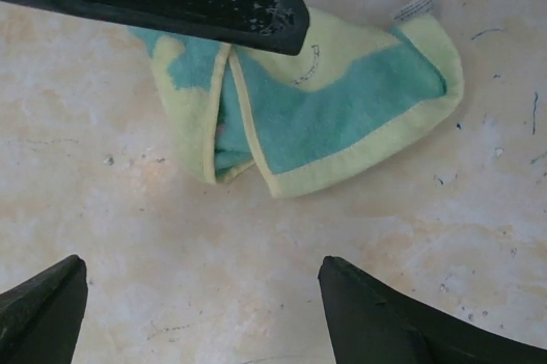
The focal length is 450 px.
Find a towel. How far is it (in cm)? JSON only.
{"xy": [307, 115], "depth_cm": 26.2}
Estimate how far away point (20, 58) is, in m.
0.374
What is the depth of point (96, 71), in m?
0.348
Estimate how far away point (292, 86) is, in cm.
27.6
